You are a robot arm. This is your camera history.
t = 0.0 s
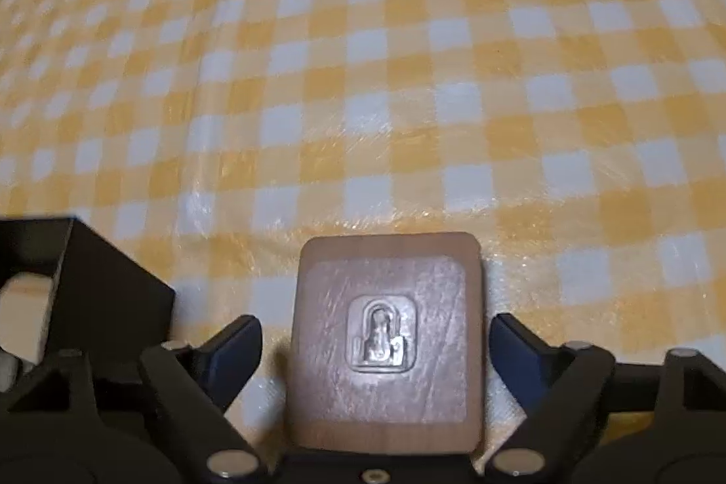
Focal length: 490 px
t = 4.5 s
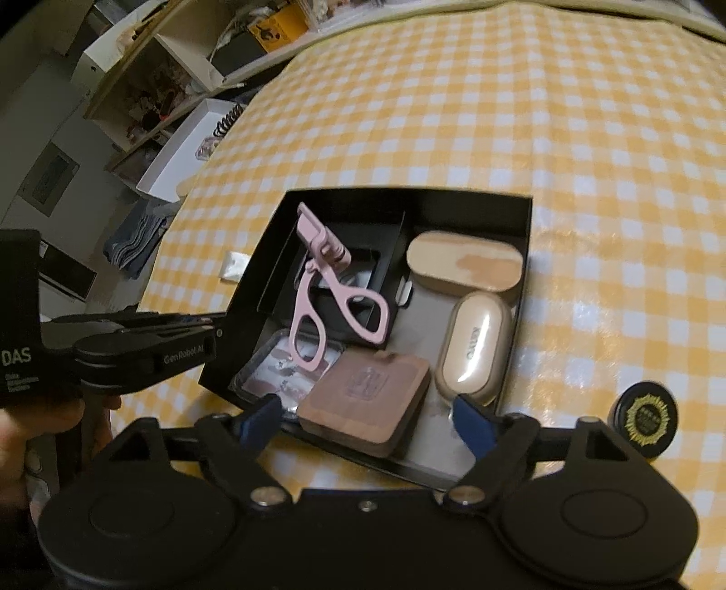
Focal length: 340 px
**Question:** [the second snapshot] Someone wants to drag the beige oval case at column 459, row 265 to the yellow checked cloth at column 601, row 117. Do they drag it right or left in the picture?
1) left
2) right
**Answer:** 2) right

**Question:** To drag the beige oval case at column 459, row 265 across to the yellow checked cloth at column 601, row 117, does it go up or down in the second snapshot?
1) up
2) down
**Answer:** 1) up

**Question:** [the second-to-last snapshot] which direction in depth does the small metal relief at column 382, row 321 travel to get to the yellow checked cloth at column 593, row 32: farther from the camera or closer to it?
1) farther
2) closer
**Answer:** 1) farther

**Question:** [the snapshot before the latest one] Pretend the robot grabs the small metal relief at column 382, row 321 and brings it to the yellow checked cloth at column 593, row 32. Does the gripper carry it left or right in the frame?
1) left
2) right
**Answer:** 2) right

